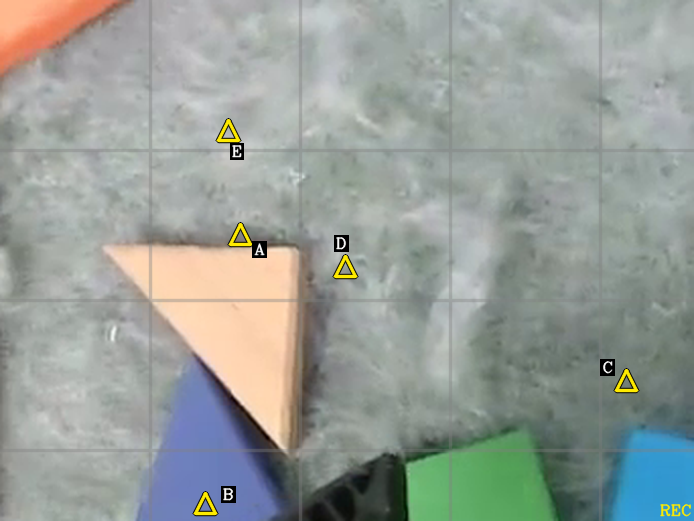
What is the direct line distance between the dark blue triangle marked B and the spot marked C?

approximately 78 millimetres

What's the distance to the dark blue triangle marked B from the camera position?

approximately 161 millimetres

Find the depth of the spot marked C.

approximately 161 millimetres

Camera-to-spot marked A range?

approximately 175 millimetres

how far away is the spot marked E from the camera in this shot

approximately 178 millimetres

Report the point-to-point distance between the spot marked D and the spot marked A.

approximately 21 millimetres

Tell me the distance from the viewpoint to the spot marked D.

approximately 171 millimetres

